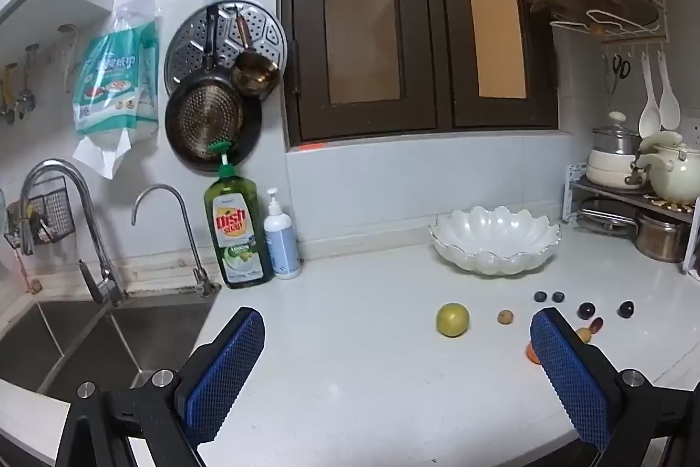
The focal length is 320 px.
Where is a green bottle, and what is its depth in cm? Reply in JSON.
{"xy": [236, 224], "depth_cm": 56.6}
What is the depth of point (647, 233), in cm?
58.0
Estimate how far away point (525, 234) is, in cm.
71.4
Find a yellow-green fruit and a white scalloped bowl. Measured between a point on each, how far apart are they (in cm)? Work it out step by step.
Yellow-green fruit: pixel (452, 319), depth ≈ 43.3 cm
White scalloped bowl: pixel (493, 243), depth ≈ 73.5 cm
Gap across the image ≈ 17.0 cm
Depth gap = 73.5 - 43.3 = 30.2 cm
Straight-line distance = √(gap across the image² + depth gap²) = √(17.0² + 30.2²) = 34.7 cm
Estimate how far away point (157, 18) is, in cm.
48.4
